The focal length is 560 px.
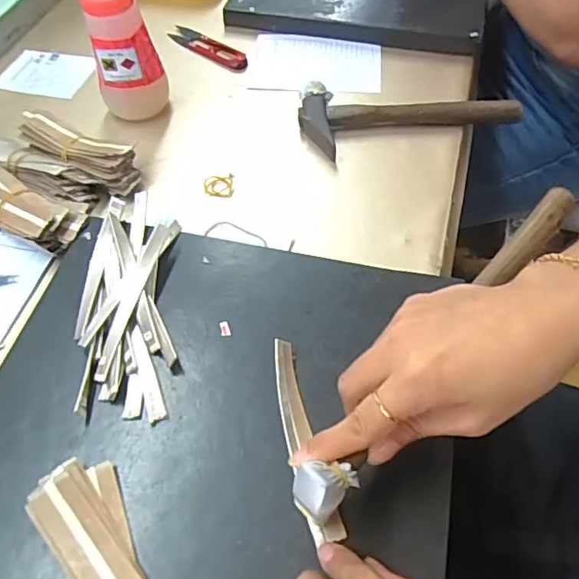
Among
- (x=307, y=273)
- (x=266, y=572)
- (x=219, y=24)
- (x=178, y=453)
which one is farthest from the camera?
(x=219, y=24)

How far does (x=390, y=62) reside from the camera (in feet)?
1.948

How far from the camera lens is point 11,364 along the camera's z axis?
1.293 ft

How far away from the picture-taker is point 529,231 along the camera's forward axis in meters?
0.345

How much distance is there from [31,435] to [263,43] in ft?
1.605

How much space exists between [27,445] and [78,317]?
8.7 cm

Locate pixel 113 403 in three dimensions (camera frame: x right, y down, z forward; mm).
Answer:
(-114, 73, 371)

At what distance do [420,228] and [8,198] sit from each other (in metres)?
0.350

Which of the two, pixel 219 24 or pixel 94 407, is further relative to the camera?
pixel 219 24

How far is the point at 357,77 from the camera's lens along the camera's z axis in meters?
0.644

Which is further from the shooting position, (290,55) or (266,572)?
(290,55)

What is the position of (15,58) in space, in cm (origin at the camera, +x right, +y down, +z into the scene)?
(-31.0, -26.2, 61.9)

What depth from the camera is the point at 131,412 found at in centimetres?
36.4

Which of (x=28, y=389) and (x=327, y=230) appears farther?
(x=327, y=230)

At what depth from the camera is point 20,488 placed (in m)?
0.343

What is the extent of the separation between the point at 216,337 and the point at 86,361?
3.45 inches

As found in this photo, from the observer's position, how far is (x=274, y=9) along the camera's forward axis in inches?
24.23

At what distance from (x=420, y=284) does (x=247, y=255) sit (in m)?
0.132

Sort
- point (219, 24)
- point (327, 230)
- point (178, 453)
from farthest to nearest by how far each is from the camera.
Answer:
point (219, 24), point (327, 230), point (178, 453)

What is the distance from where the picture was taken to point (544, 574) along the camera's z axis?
1.287ft

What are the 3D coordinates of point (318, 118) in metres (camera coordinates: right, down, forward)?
(0.028, -0.162, 0.514)

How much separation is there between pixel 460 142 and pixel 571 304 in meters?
0.297

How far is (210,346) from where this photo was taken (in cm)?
39.2
